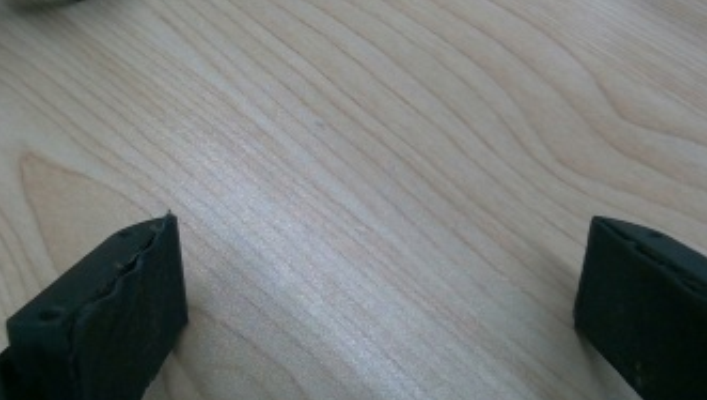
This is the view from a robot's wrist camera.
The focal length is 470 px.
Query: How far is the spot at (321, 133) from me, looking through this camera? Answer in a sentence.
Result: The range from the camera to the spot at (321, 133) is 12.3 cm.
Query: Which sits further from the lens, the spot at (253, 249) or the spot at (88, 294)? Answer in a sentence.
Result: Comparing the spot at (88, 294) with the spot at (253, 249), the object at greater depth is the spot at (253, 249).
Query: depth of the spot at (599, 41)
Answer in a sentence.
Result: The distance between the lens and the spot at (599, 41) is 14.2 cm.
